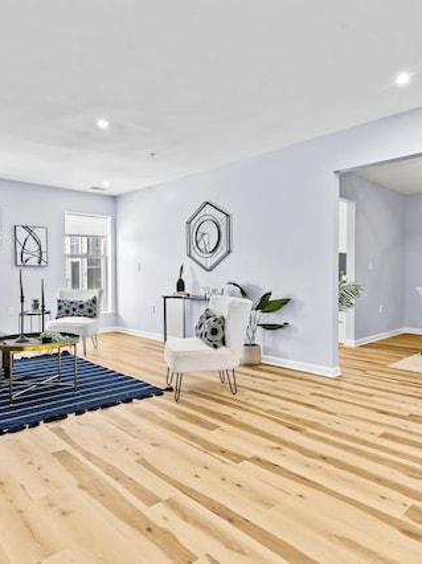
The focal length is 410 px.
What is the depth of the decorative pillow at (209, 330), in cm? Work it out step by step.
Endpoints: (209, 308), (209, 346)
Real size ≈ 35.4 cm
Size in the image = 346 - 308 = 38 px
Depth = focal length · real size / size in the image = 410 · 35.4 / 38 = 381.9 cm
